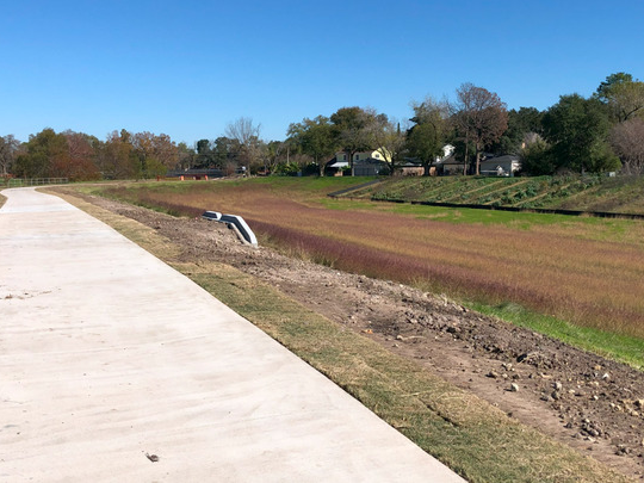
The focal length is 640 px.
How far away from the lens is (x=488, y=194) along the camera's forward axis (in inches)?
2111

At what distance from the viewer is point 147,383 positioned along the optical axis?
569 cm

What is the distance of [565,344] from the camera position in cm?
806

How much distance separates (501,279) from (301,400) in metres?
10.7

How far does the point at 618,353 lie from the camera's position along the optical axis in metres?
8.56

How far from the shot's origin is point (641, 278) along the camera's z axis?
16090 millimetres

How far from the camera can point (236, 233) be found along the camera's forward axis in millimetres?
20374

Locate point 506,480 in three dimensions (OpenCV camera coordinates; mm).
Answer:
(1140, 1475, 3936)

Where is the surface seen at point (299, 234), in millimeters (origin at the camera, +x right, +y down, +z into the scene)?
(-770, -251, 22544)

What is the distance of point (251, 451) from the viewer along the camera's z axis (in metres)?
4.33

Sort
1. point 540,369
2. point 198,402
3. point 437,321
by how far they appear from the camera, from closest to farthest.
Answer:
1. point 198,402
2. point 540,369
3. point 437,321

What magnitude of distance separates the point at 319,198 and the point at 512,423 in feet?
217

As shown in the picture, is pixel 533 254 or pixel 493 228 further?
pixel 493 228

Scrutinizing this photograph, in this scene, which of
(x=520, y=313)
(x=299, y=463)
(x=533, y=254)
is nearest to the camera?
(x=299, y=463)

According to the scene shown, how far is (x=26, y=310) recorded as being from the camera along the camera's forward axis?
841 centimetres

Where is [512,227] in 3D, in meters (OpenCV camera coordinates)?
(9.88, -0.74, 33.06)

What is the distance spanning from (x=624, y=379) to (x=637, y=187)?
41.8 m

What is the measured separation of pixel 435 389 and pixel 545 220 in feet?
112

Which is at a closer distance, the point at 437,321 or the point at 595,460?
the point at 595,460

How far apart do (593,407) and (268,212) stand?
3843cm

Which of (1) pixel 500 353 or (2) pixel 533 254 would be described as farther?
(2) pixel 533 254

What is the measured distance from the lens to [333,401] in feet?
17.1

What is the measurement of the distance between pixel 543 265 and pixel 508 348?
12.1 m
